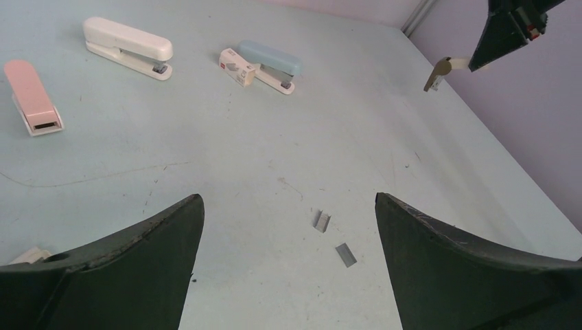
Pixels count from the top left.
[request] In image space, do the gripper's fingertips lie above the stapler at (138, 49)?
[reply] no
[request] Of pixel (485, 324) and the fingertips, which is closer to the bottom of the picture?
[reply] pixel (485, 324)
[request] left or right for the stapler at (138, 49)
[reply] left
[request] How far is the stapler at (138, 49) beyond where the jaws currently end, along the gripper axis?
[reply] 256 millimeters
